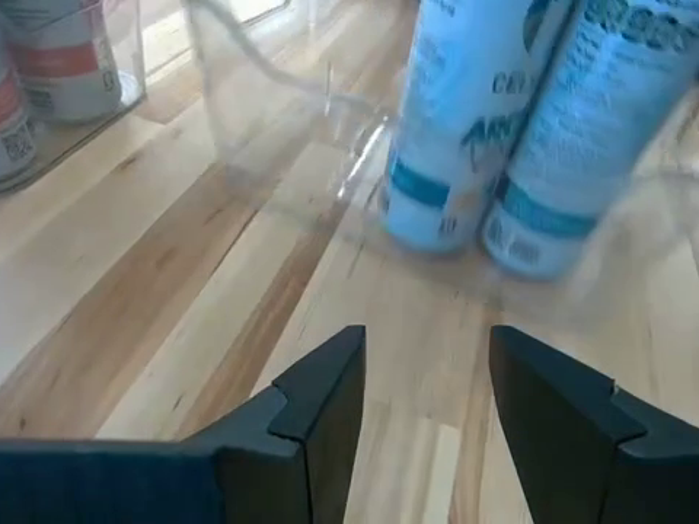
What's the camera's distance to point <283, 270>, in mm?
245 mm
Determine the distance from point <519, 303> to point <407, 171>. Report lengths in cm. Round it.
9 cm
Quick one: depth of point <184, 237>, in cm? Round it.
25 cm
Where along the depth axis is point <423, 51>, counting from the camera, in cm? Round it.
19 cm
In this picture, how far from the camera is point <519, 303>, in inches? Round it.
10 in
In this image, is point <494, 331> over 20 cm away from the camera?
no
